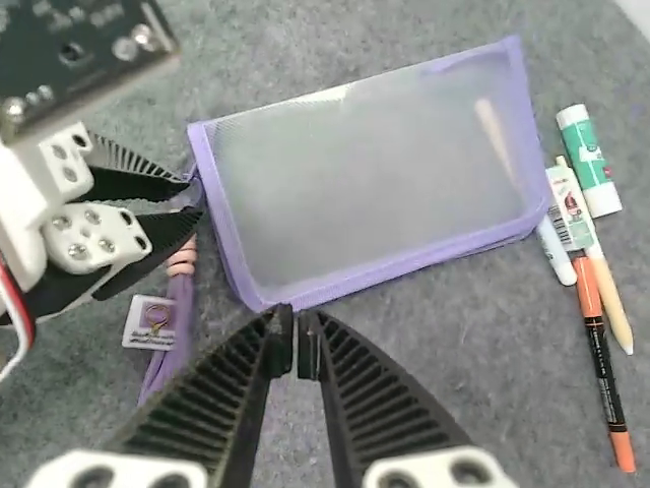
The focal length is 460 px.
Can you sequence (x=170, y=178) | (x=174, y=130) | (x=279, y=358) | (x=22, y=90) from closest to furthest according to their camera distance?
(x=22, y=90), (x=279, y=358), (x=170, y=178), (x=174, y=130)

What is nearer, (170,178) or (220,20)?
(170,178)

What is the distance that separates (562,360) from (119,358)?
0.907 feet

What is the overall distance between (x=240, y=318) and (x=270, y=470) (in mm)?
87

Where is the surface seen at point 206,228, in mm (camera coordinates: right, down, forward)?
(-71, -7, 289)

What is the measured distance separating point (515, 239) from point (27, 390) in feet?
1.02

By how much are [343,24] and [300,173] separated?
0.12m

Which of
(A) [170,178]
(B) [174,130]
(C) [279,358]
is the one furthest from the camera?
(B) [174,130]

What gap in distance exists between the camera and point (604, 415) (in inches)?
11.86

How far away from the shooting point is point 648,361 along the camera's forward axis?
12.37 inches

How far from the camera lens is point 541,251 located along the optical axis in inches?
12.61

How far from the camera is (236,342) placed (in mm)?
115

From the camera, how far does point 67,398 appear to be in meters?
0.26

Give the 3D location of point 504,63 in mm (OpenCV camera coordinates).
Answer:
(135, -129, 339)

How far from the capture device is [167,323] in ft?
0.89

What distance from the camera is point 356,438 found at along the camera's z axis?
0.279 ft

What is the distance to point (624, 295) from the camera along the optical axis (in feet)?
1.06

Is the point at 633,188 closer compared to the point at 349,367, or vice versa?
the point at 349,367

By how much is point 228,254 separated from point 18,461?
0.16 meters

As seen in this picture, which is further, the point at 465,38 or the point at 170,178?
the point at 465,38

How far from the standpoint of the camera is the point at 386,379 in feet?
0.33

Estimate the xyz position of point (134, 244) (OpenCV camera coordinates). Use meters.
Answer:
(-0.064, 0.002, 0.160)

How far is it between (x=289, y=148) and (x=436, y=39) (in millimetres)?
146
